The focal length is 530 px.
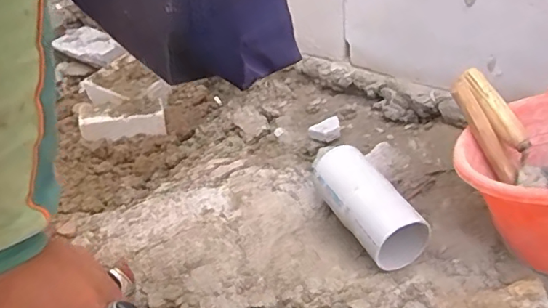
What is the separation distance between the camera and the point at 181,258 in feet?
2.634

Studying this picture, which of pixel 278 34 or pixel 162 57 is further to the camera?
pixel 278 34

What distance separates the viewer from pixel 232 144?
1088mm

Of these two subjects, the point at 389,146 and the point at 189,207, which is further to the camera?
the point at 389,146

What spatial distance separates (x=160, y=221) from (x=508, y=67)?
0.623 metres

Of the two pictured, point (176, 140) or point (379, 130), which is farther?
point (176, 140)

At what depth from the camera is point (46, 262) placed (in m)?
0.381

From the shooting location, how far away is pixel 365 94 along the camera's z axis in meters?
1.073

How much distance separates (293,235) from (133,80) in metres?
0.806

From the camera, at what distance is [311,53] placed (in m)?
1.135

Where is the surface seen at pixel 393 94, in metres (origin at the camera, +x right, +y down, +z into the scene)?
(0.233, -0.114, 1.038)

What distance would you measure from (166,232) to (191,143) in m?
0.474

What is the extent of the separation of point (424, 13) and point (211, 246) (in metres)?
0.543

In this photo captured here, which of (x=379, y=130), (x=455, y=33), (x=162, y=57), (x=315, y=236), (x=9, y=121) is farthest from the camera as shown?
(x=379, y=130)

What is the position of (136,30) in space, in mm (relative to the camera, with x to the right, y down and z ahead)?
(-44, -39, 171)

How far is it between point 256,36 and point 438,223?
26.08 inches

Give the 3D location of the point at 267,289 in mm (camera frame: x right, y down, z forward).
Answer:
(-9, 196, 755)

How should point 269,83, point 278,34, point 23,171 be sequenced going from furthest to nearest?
point 269,83 → point 23,171 → point 278,34

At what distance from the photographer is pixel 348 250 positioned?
80.2 cm

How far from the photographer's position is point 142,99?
1.313m

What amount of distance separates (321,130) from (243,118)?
173 mm

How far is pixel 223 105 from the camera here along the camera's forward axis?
4.612 feet

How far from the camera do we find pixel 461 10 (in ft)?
2.935
